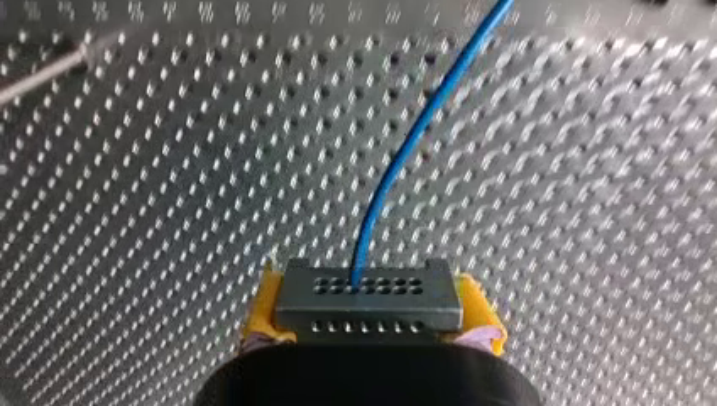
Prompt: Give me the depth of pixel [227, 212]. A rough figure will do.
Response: 35 centimetres.

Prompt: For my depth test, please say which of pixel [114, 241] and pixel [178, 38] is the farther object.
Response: Probably pixel [114, 241].

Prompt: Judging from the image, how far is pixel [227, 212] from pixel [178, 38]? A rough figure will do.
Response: That's roughly 12 centimetres.

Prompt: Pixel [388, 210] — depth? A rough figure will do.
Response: I'd say 34 centimetres.

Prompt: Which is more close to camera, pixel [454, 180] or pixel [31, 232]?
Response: The nearer one is pixel [454, 180].

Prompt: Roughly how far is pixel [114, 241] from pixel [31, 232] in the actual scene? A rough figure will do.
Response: Roughly 6 centimetres.

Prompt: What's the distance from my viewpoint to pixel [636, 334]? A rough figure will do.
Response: The depth is 38 centimetres.

